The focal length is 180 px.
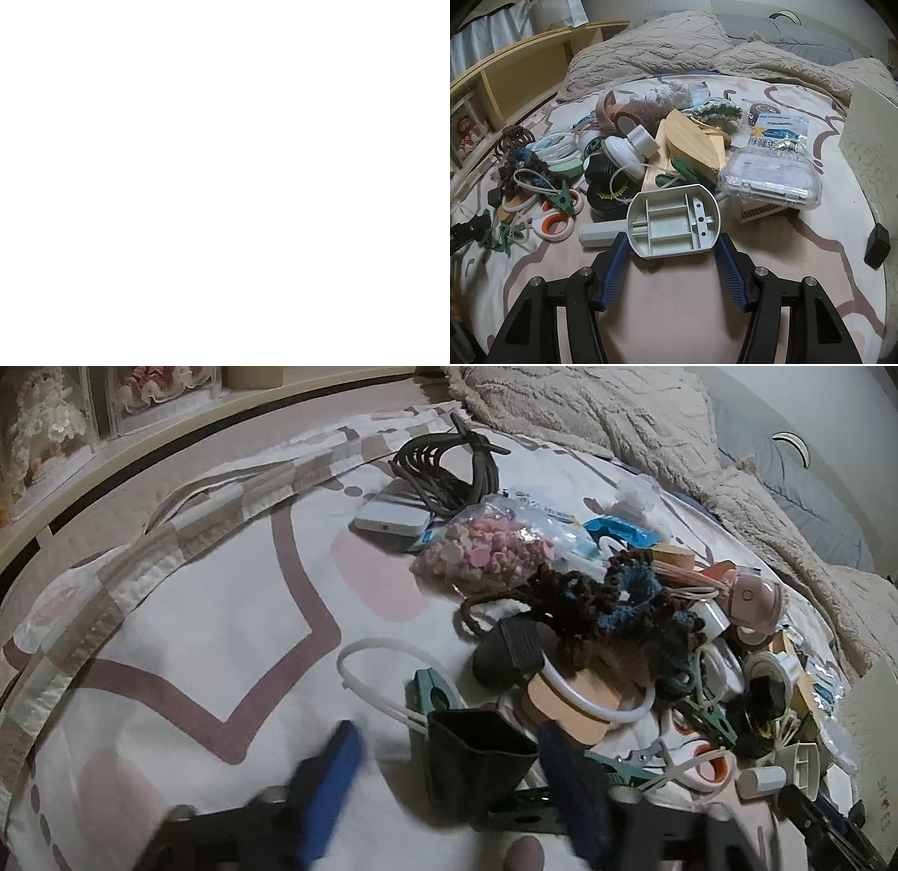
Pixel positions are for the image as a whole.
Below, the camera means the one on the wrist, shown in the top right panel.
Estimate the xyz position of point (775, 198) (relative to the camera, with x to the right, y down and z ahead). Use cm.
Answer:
(6.2, 0.9, 9.6)

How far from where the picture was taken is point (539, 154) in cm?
18.4

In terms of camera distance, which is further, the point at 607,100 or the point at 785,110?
the point at 785,110

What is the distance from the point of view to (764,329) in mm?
40

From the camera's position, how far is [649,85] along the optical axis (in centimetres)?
39.9

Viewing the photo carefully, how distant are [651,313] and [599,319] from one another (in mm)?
37

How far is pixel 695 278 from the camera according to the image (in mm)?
106

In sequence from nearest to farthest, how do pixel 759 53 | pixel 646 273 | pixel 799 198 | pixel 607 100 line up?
pixel 799 198 < pixel 646 273 < pixel 607 100 < pixel 759 53

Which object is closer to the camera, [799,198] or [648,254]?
[799,198]

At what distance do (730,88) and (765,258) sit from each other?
351mm

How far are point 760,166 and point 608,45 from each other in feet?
2.159

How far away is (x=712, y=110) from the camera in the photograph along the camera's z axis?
0.187 m

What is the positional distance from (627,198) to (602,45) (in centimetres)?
65.2

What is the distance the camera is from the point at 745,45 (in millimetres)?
492

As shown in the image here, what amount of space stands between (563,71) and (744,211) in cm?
118.8

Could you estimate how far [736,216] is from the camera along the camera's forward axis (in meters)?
0.124

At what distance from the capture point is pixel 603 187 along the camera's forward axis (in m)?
0.149

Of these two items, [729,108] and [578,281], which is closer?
[578,281]

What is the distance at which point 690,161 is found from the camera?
143 mm

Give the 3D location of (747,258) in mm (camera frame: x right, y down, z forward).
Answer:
(39, 40, 84)

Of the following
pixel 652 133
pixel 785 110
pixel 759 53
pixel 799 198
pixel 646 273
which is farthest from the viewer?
pixel 759 53

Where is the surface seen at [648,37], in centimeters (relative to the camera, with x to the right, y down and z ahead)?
(-9.1, -52.5, 49.1)

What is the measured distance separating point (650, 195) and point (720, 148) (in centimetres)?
7.9
